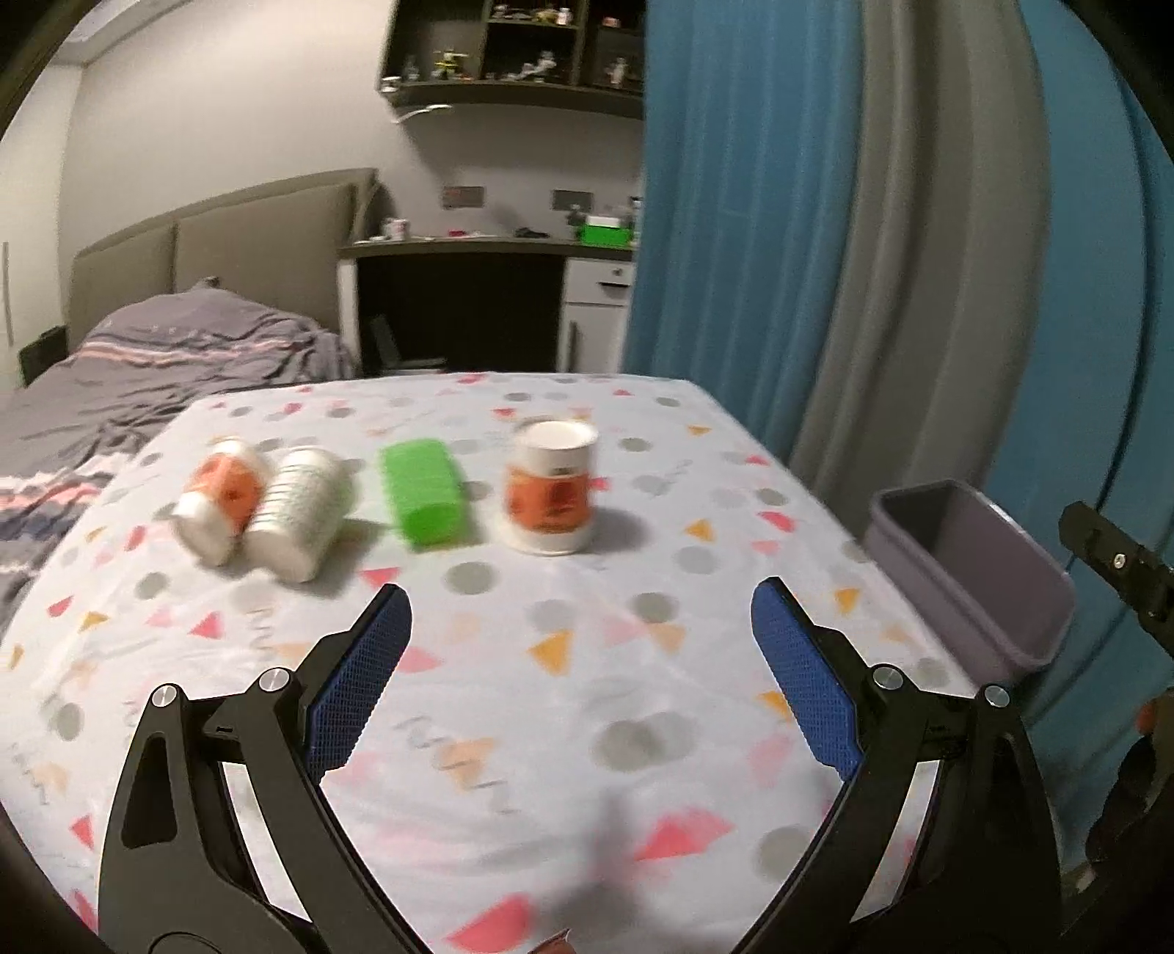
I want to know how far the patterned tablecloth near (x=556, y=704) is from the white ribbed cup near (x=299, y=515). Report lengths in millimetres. 190 mm.
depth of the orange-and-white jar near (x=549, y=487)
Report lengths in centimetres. 28.8 cm.
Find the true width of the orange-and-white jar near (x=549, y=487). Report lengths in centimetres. 5.9 cm.
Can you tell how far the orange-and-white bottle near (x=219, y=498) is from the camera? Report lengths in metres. 0.236 m.
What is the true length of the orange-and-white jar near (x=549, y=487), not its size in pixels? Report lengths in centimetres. 9.4 cm.
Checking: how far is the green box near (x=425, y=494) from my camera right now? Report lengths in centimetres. 30.1 cm.
